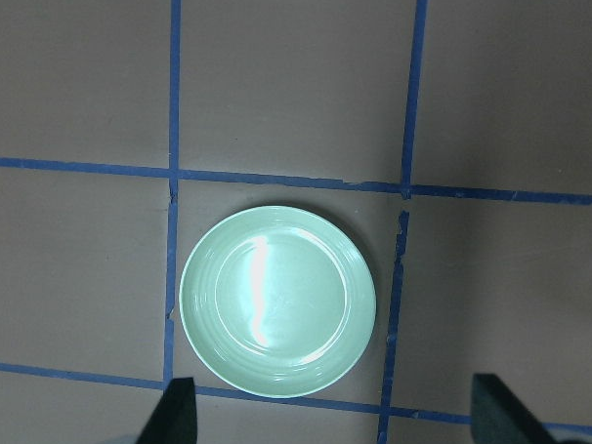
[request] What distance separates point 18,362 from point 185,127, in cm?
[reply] 34 cm
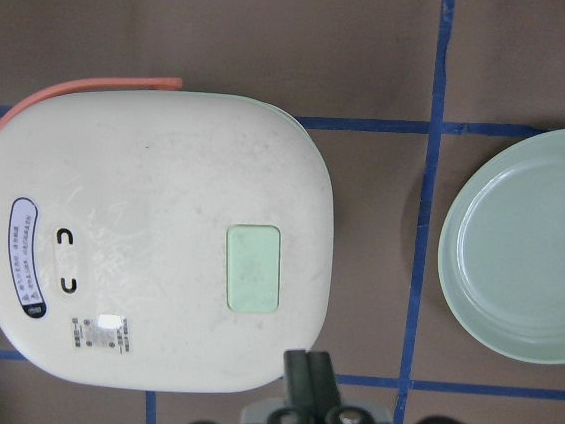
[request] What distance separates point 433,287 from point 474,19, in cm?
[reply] 23 cm
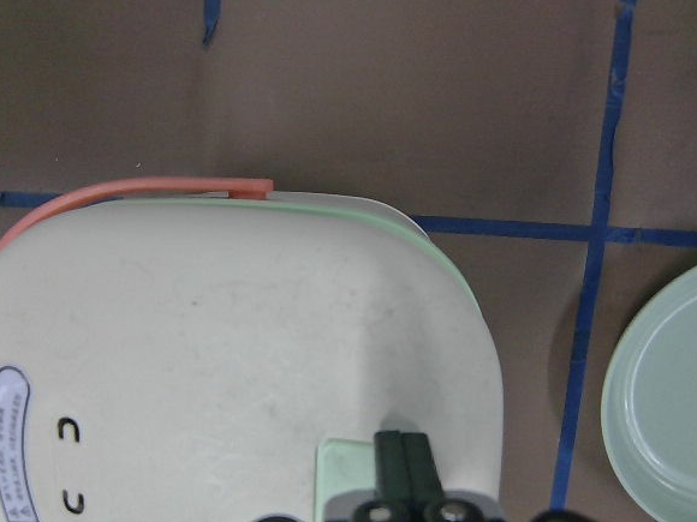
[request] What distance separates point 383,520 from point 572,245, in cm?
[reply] 28 cm
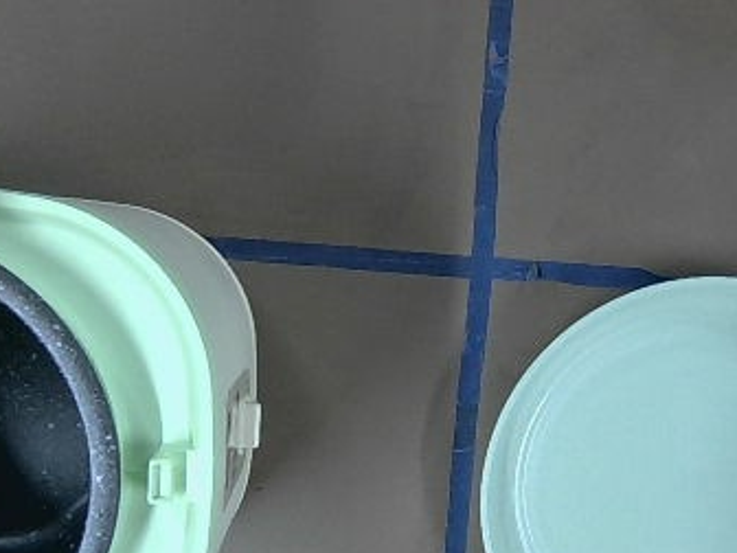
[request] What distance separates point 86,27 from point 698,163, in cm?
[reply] 28 cm
